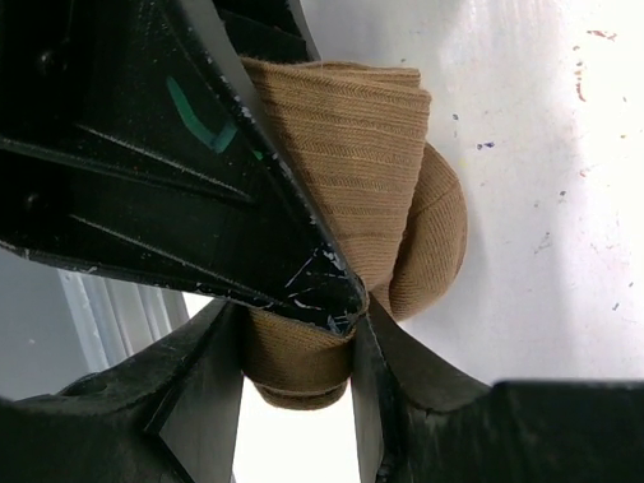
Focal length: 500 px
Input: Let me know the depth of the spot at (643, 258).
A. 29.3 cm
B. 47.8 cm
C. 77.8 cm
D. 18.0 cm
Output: D
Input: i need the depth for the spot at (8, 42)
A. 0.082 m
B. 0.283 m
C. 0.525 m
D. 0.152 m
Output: A
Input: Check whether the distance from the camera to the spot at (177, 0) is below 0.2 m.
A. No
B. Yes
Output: B
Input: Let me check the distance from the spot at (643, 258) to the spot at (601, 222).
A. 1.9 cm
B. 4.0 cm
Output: A
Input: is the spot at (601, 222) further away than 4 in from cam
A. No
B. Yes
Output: B
